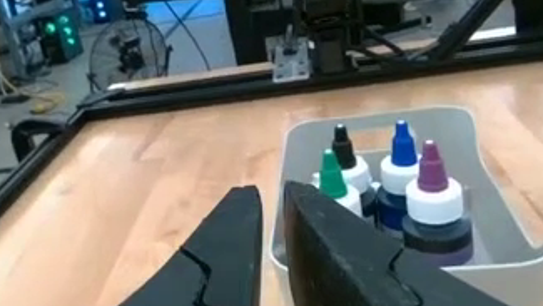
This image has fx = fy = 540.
1. In the end effector's frame, what displacement reaches the grey tray at (507, 271)? Measure in inches. Positive means right and up and forward.
(4.8, -4.0, 4.3)
